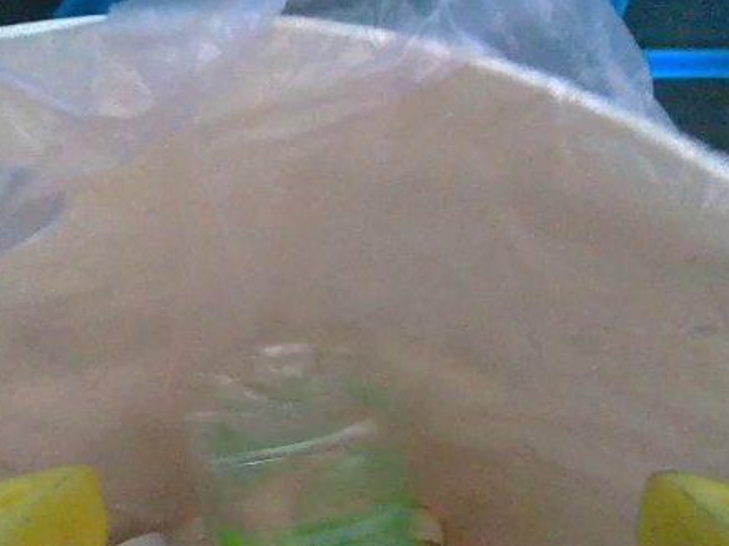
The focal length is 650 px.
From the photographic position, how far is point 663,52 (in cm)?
30.6

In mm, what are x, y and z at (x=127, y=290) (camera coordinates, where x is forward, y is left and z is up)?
(172, 63, -5)

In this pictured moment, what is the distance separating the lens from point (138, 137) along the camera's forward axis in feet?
0.364

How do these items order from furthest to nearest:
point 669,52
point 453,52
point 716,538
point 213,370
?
point 669,52 > point 213,370 > point 453,52 > point 716,538

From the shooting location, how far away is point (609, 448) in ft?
0.546

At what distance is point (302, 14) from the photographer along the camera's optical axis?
4.16 inches

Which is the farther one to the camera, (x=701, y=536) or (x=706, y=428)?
(x=706, y=428)

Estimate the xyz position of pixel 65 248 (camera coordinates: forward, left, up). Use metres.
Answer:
(0.149, 0.069, 0.006)

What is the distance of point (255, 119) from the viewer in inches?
4.41

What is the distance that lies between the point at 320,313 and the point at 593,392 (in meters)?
0.076

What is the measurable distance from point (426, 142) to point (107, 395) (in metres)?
0.145

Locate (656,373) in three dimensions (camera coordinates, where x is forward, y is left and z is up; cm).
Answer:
(13.5, -6.1, -2.1)

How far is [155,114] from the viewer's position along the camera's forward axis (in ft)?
0.351

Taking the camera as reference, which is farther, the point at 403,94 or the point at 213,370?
the point at 213,370

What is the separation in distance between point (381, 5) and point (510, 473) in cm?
15.9

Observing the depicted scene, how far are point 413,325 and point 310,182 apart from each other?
0.064 metres

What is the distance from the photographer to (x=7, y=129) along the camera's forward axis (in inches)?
4.31

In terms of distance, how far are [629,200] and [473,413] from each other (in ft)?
0.362

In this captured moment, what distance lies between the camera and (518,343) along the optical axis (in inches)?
6.50

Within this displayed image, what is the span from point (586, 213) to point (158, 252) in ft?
0.329

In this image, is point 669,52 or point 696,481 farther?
point 669,52

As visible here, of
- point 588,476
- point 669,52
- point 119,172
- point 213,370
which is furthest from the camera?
point 669,52

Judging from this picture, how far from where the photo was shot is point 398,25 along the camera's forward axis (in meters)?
0.107
